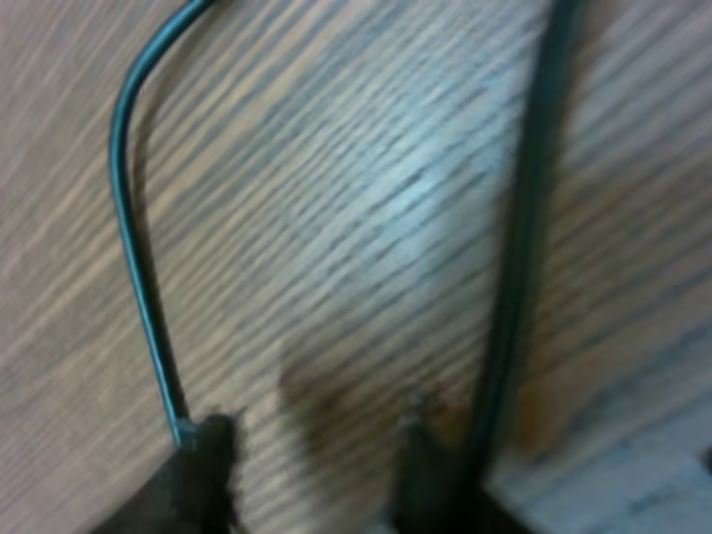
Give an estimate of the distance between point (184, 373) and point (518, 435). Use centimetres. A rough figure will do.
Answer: around 9 cm
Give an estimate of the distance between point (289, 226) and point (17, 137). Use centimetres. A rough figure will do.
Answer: around 10 cm
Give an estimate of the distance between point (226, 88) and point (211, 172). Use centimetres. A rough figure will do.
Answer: around 2 cm
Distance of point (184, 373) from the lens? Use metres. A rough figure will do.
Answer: around 0.13 m
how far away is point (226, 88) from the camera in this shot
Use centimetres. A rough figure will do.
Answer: around 12 cm
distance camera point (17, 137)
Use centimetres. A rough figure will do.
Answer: around 14 cm
